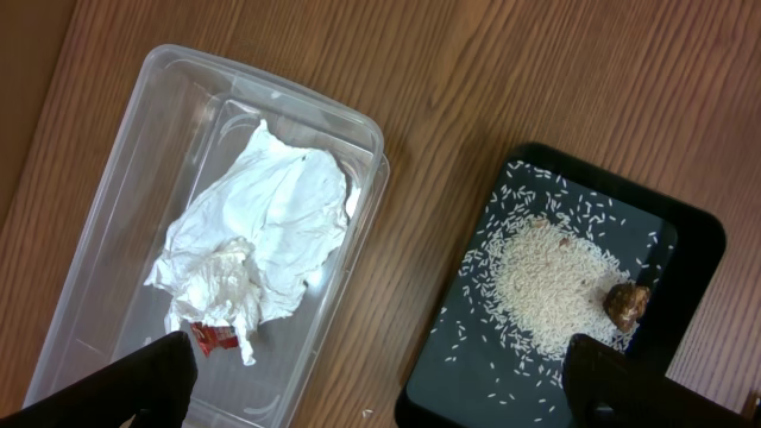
> How far away from the viewer does the black tray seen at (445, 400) sit?
36.4 centimetres
> Work out how much the end effector should move sideways and vertically to point at the black tray.
6.3 centimetres right / 24.1 centimetres down
